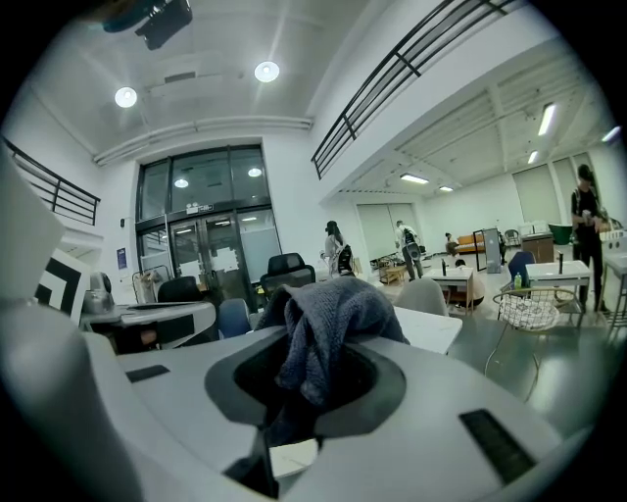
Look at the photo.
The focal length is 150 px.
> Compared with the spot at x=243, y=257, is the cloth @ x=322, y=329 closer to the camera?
yes
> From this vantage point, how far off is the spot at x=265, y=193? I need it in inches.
about 138.8 in
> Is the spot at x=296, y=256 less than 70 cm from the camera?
no
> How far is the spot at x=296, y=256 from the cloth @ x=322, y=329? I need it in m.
about 1.330 m
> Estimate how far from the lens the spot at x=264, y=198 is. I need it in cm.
about 343.7 cm
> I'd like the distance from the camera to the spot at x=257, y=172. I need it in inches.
about 137.7 in
